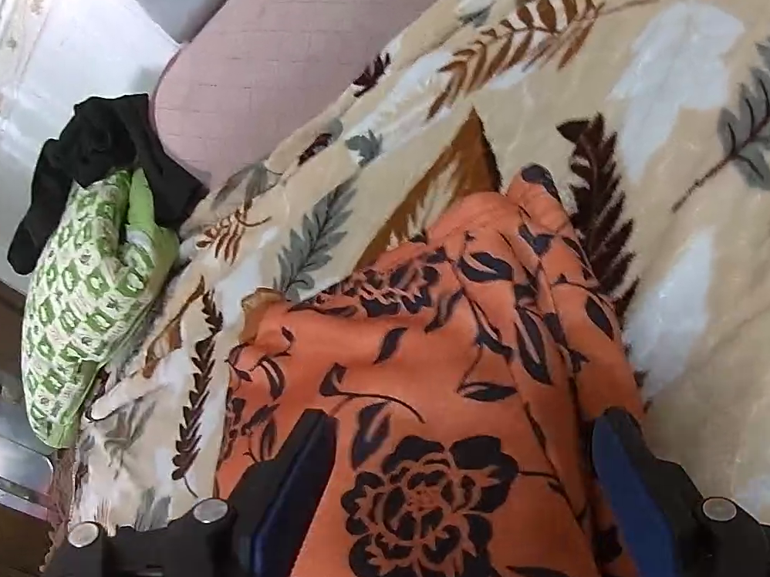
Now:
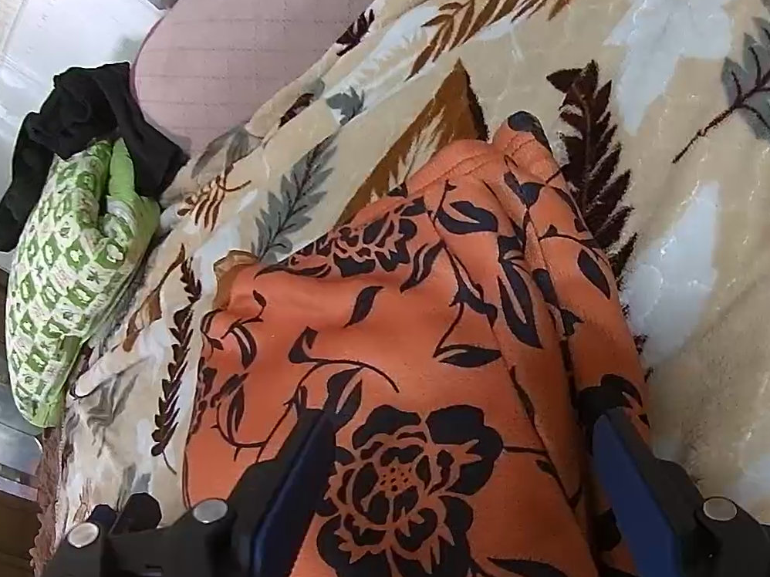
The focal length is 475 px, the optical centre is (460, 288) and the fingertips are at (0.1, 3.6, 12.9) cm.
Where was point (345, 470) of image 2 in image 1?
[374, 493]
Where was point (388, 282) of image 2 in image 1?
[413, 324]
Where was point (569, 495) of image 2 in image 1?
[576, 513]
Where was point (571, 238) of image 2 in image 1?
[579, 286]
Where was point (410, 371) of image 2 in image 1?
[434, 405]
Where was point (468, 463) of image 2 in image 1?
[488, 486]
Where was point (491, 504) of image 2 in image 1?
[508, 520]
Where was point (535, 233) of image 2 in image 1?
[547, 280]
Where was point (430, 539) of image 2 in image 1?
[453, 552]
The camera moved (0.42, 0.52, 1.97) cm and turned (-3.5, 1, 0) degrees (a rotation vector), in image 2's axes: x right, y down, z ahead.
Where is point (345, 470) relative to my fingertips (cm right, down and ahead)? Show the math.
Match in image 1: (374, 493)
Lens distortion: large, but it mostly cancels out here
Corrected for the turn = (374, 493) rotated by (3.5, -1, 0) degrees = (368, 460)
Disparity in x = 368 - 345 = 23 px
Pixels from centre = 368 - 460 = -92 px
Depth = (focal length × move right - pixels from centre × move ahead) / disparity = (475 × 0.42 - (-92) × 1.97) / 23 = (199.5 - (-181.24)) / 23 = 380.74 / 23 = 16.6 cm
Right of the camera ≈ -4.3 cm
Down from the camera ≈ 6.8 cm
Offset = (right, down, depth) - fingertips = (-4.3, 6.8, 16.6) - (0.1, 3.6, 12.9) = (-4.4, 3.2, 3.7) cm
Would closing now pinch that exact spot? no
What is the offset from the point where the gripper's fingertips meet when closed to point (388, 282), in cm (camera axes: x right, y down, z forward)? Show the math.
Match in image 1: (413, 324)
Lens distortion: small
Corrected for the turn = (413, 324) rotated by (3.5, -1, 0) degrees = (405, 295)
Disparity in x = 405 - 388 = 17 px
Pixels from centre = 405 - 460 = -55 px
Depth = (focal length × move right - pixels from centre × move ahead) / disparity = (475 × 0.42 - (-55) × 1.97) / 17 = (199.5 - (-108.35)) / 17 = 307.85 / 17 = 18.1 cm
Right of the camera = (x - centre x) × depth / focal length = (388 - 460) × 18.1 / 475 = -2.7 cm
Down from the camera = (y - centre y) × depth / focal length = (282 - 288) × 18.1 / 475 = -0.2 cm
Offset = (right, down, depth) - fingertips = (-2.7, -0.2, 18.1) - (0.1, 3.6, 12.9) = (-2.8, -3.8, 5.2) cm
Would closing now pinch that exact spot? no
